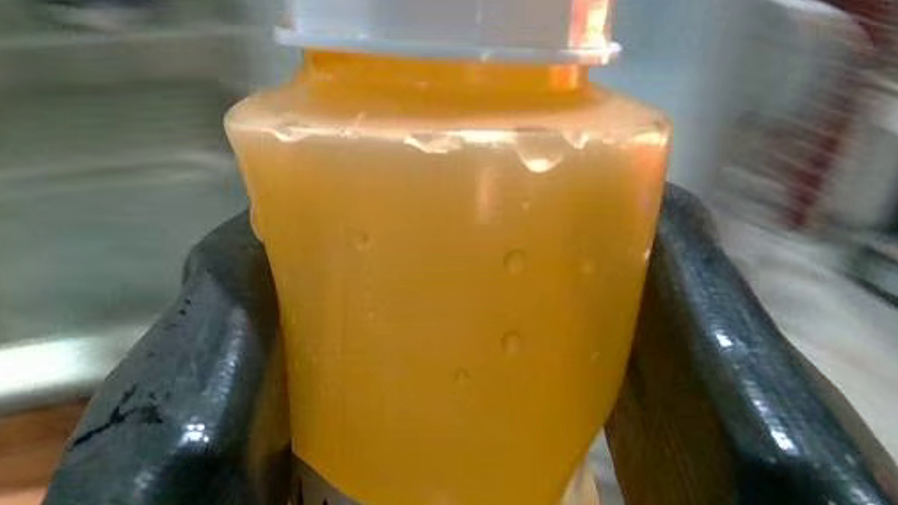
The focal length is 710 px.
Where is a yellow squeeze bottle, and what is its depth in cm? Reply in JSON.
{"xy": [454, 194], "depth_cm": 6.1}
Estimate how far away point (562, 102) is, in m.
0.068
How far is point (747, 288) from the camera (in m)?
0.067
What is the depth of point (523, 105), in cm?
6.6
